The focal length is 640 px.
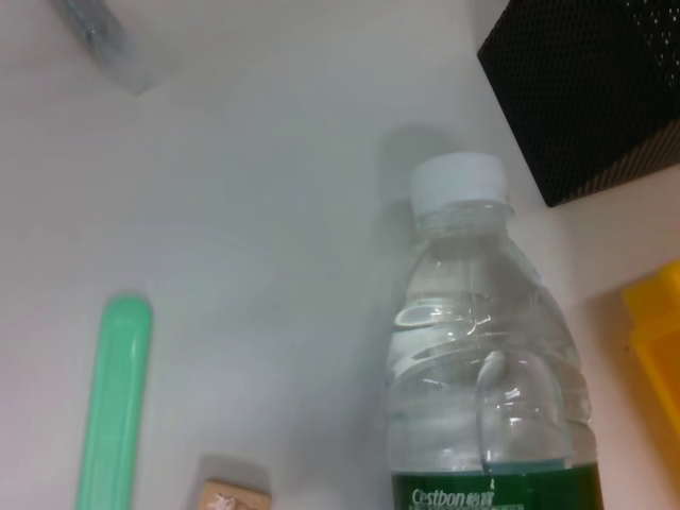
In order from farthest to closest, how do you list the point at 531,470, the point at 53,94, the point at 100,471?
the point at 53,94 > the point at 100,471 > the point at 531,470

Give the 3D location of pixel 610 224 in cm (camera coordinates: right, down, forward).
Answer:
(10.2, -1.2, 25.3)

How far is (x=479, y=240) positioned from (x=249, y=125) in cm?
9.7

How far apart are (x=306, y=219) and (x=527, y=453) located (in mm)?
112

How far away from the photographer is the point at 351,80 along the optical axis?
25.2 cm

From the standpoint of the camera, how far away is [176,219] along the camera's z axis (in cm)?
22.8

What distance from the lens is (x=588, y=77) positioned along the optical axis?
0.203m

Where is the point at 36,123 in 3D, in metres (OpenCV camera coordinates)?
(-0.109, -0.047, 0.228)

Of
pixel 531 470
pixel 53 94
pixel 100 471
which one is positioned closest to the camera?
pixel 531 470

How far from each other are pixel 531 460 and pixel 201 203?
0.138 m

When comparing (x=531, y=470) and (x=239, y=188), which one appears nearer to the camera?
(x=531, y=470)

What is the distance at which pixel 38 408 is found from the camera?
206mm

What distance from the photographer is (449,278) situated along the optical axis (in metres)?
0.199

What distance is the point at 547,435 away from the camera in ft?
0.551

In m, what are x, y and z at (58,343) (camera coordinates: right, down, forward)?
(-0.094, 0.028, 0.211)

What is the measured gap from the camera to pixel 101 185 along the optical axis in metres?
0.226

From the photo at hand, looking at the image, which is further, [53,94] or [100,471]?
[53,94]

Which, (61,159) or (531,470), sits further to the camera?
(61,159)

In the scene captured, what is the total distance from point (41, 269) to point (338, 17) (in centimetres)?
14.6

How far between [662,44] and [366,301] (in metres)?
0.121

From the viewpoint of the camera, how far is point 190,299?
22.1 cm

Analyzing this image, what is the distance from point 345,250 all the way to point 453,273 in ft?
0.159

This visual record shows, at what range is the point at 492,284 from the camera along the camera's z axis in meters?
0.195
